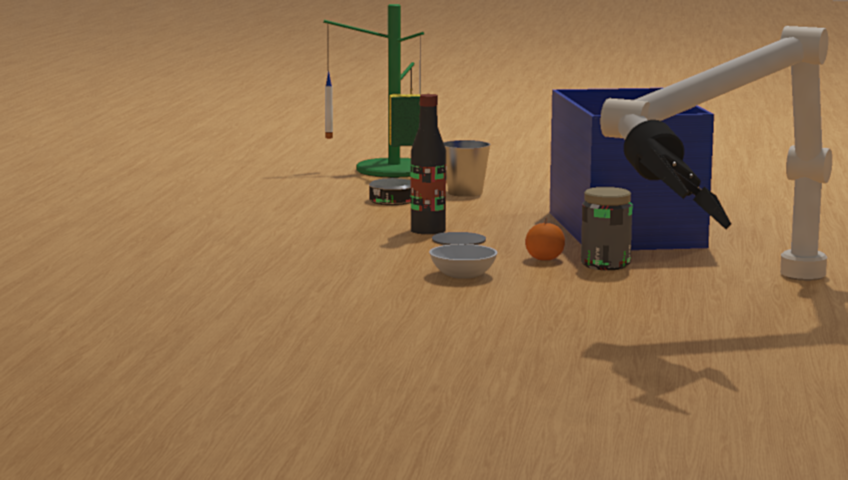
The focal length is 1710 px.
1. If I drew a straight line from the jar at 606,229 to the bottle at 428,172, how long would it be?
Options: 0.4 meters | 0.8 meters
0.4 meters
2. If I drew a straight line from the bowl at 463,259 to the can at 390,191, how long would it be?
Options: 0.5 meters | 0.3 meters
0.5 meters
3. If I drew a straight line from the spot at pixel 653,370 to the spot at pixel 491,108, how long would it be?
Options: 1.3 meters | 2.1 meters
2.1 meters
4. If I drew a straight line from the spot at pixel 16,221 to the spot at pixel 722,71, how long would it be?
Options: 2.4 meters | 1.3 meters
1.3 meters
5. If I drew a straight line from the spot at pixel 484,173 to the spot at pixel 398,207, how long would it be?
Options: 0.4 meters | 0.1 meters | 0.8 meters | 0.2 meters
0.2 meters
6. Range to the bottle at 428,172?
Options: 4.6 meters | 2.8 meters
2.8 meters
